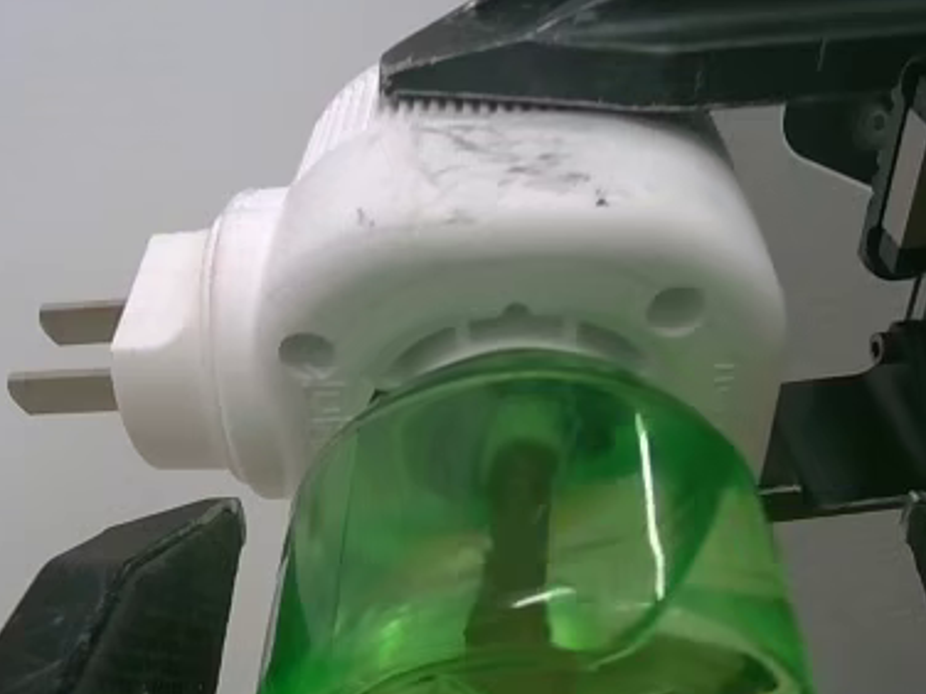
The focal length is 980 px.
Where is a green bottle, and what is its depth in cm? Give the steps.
Pixel: (538, 690)
Endpoints: (274, 623), (794, 623)
Apparent size = 794 - 274 = 520 px
Real size ~ 4.1 cm
Distance = focal length * real size / apparent size = 980 * 4.1 / 520 = 7.7 cm
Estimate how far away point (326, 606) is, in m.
0.08
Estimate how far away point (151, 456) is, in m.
0.10
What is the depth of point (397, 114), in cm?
9.2
